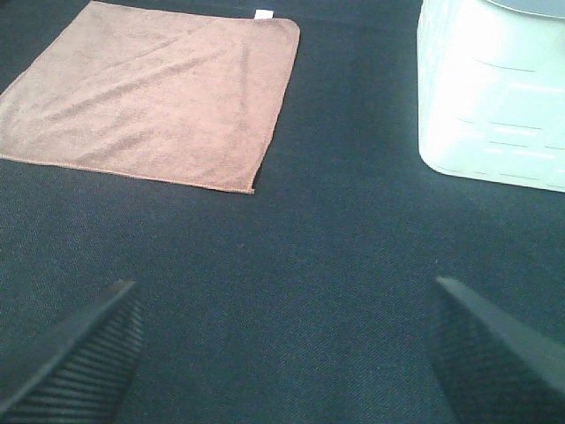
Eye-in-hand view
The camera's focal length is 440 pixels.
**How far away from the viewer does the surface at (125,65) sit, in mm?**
584 mm

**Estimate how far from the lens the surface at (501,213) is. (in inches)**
18 in

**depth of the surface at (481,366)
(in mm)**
93 mm

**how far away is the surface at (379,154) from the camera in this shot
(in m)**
0.50 m

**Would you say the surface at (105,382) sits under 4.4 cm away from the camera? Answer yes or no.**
no

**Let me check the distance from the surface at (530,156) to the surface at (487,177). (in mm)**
50 mm

